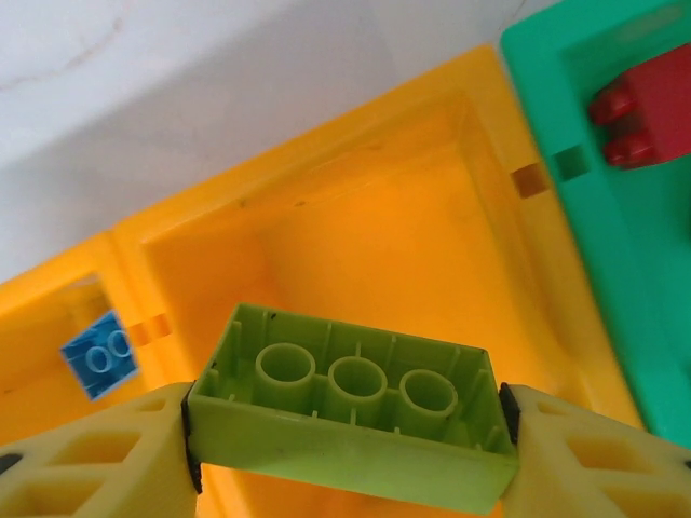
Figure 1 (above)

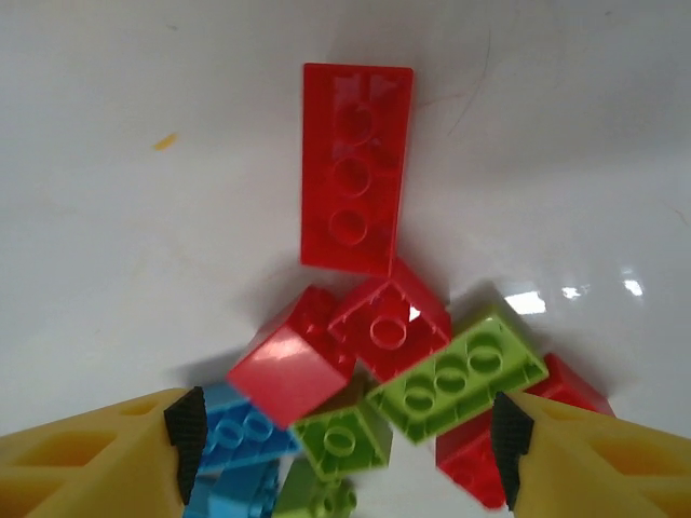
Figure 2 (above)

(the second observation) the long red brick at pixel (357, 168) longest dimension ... 6.4 centimeters
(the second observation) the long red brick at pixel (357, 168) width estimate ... 3.2 centimeters
